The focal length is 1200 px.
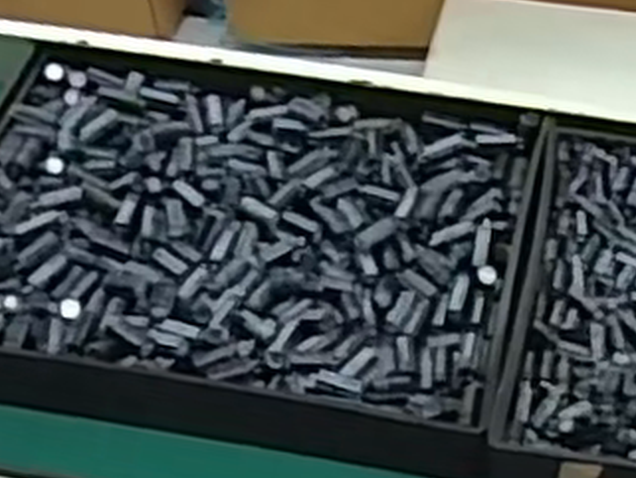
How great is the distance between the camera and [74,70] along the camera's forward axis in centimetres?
53.5

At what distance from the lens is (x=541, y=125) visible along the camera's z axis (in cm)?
48.5

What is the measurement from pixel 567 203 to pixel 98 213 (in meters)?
0.19

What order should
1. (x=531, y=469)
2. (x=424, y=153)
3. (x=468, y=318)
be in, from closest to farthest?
(x=531, y=469), (x=468, y=318), (x=424, y=153)

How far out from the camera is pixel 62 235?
48.4 centimetres

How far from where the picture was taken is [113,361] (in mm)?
437

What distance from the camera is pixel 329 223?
1.582ft

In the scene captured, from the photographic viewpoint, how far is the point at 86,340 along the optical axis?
1.448ft

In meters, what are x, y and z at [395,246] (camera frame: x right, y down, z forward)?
(0.031, 0.003, 0.475)

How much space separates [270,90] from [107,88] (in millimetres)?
70

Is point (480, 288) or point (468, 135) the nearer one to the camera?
point (480, 288)

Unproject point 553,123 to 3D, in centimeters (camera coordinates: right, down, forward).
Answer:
(9.7, -4.8, 48.7)

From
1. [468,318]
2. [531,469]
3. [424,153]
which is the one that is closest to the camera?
[531,469]

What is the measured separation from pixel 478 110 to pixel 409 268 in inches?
3.19

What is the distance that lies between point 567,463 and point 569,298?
7.3cm

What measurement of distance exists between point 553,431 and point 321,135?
16.9 centimetres

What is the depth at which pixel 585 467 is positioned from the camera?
0.39 metres

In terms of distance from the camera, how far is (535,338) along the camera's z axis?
1.386 ft

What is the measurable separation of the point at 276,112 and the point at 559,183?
12.4 centimetres

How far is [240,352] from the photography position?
0.44 metres

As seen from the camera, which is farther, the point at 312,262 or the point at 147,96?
the point at 147,96

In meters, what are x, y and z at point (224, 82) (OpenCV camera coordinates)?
(-0.040, -0.068, 0.525)

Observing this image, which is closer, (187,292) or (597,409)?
(597,409)
